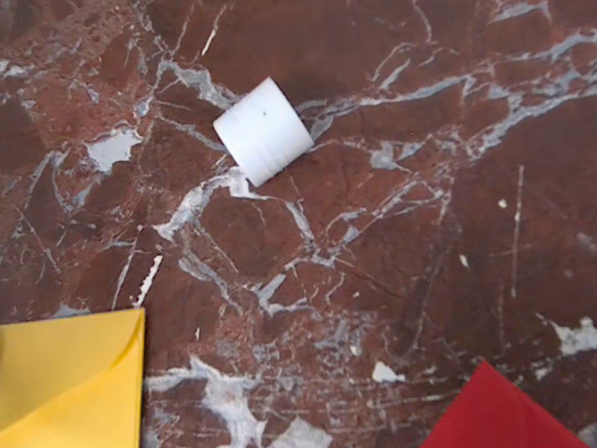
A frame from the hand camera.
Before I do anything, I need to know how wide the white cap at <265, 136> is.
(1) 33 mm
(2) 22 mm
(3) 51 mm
2
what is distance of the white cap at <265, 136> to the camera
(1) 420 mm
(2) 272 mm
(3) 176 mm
3
